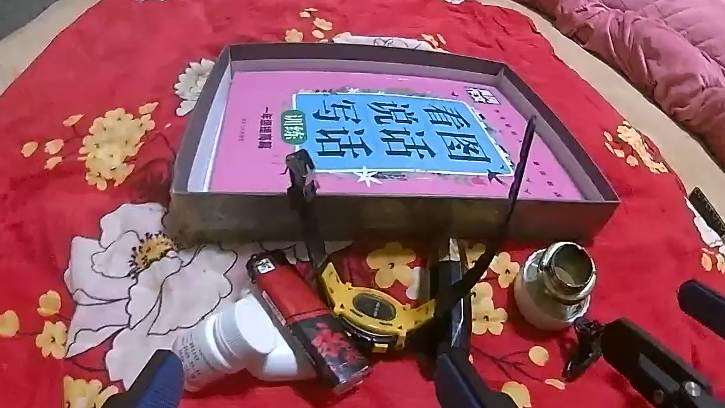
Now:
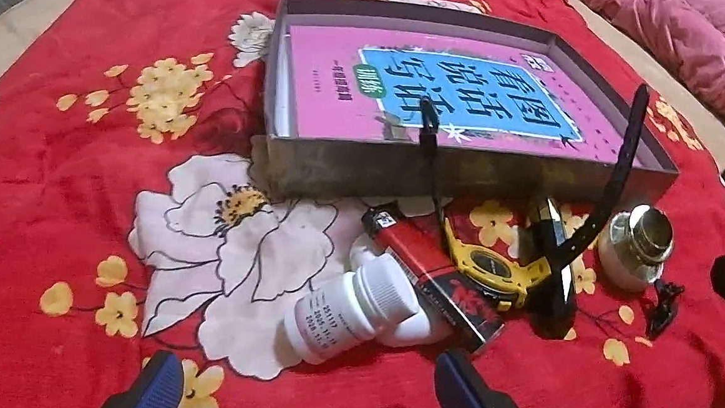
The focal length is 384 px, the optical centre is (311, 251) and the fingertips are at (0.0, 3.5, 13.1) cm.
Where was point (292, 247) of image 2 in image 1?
[191, 288]
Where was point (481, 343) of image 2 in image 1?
[339, 384]
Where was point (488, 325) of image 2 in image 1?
[348, 367]
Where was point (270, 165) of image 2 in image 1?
[178, 216]
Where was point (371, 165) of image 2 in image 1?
[271, 214]
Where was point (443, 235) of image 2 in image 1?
[320, 280]
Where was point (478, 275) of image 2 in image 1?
[354, 318]
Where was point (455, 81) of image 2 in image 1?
[381, 122]
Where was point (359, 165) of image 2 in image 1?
[257, 215]
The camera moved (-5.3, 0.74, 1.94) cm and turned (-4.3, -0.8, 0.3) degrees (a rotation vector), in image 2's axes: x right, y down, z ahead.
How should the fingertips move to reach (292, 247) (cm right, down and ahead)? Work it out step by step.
In image 1: (191, 288)
Lens distortion: small
With the camera's turn undone = (191, 288) rotated by (4.3, 0.8, -0.3) degrees = (197, 260)
Disparity in x = 197 - 292 = -95 px
Pixels from centre = 197 - 311 = -114 px
Depth = (focal length × move right - pixels from centre × move ahead) / disparity = (384 × (-5.3) - (-114) × 1.94) / (-95) = (-2035.2 - (-221.16)) / (-95) = -1814.04 / (-95) = 19.1 cm
Right of the camera = (x - centre x) × depth / focal length = (292 - 311) × 19.1 / 384 = -0.9 cm
Down from the camera = (y - centre y) × depth / focal length = (247 - 251) × 19.1 / 384 = -0.2 cm
From the fingertips = (right, down, depth) - fingertips = (-0.9, -0.2, 19.1) - (0.0, 3.5, 13.1) = (-0.9, -3.7, 6.0) cm
Between the fingers? no
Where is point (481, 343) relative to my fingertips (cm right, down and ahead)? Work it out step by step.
In image 1: (339, 384)
Lens distortion: too large to triangulate
Estimated depth ≈ 13.6 cm
Right of the camera ≈ 6.6 cm
Down from the camera ≈ 3.6 cm
From the fingertips = (right, down, depth) - fingertips = (6.6, 3.6, 13.6) - (0.0, 3.5, 13.1) = (6.6, 0.1, 0.5) cm
Between the fingers? no
